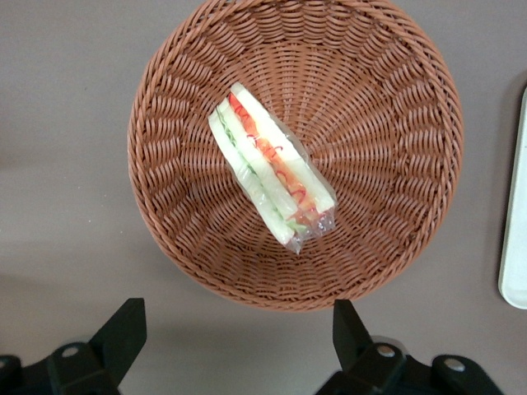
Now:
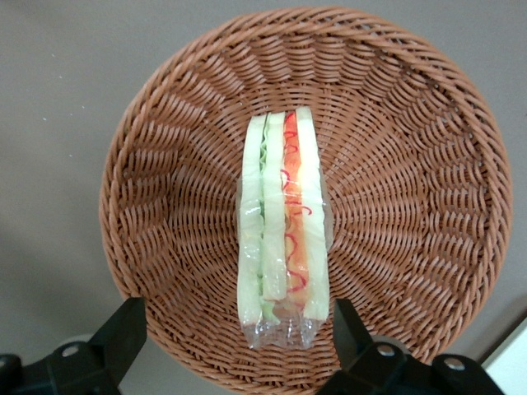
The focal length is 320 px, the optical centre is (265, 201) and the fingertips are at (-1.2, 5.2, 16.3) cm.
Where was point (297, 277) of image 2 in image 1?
[297, 193]
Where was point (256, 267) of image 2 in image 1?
[269, 205]
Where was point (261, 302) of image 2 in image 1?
[286, 223]
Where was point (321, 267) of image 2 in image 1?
[308, 176]
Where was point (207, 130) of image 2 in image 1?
[189, 149]
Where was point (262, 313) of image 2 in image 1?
[291, 229]
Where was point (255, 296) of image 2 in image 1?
[279, 222]
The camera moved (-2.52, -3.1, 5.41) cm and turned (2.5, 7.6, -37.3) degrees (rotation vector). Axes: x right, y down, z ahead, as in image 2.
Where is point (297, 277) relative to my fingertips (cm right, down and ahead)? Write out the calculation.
Same point in image 1: (297, 193)
Lens distortion: small
With the camera's turn undone = (297, 193) rotated by (-2.5, -7.6, 37.3) degrees = (251, 214)
Shift in y = 214 - 277 = -63 px
Pixels from centre = 214 - 201 = 13 px
Depth = (focal length * move down - pixels from centre * move ahead) / shift = (320 * (-3.1) - 13 * 5.41) / (-63) = (-992 - 70.33) / (-63) = -1062.33 / (-63) = 16.9 cm
Right of the camera = (x - centre x) * depth / focal length = (297 - 265) * 16.9 / 320 = 1.7 cm
Down from the camera = (y - centre y) * depth / focal length = (277 - 201) * 16.9 / 320 = 4.0 cm
From the fingertips = (right, down, depth) - fingertips = (1.7, 4.0, 16.9) - (-1.2, 5.2, 16.3) = (2.9, -1.2, 0.6) cm
Between the fingers? maybe
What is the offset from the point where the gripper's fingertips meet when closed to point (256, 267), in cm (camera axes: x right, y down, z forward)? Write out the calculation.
Same point in image 1: (269, 205)
Lens distortion: small
With the camera's turn undone = (269, 205) rotated by (-2.5, -7.6, 37.3) degrees = (222, 206)
Shift in y = 206 - 267 = -61 px
Pixels from centre = 206 - 201 = 5 px
Depth = (focal length * move down - pixels from centre * move ahead) / shift = (320 * (-3.1) - 5 * 5.41) / (-61) = (-992 - 27.05) / (-61) = -1019.05 / (-61) = 16.7 cm
Right of the camera = (x - centre x) * depth / focal length = (256 - 265) * 16.7 / 320 = -0.5 cm
Down from the camera = (y - centre y) * depth / focal length = (267 - 201) * 16.7 / 320 = 3.4 cm
From the fingertips = (right, down, depth) - fingertips = (-0.5, 3.4, 16.7) - (-1.2, 5.2, 16.3) = (0.7, -1.8, 0.4) cm
Between the fingers? maybe
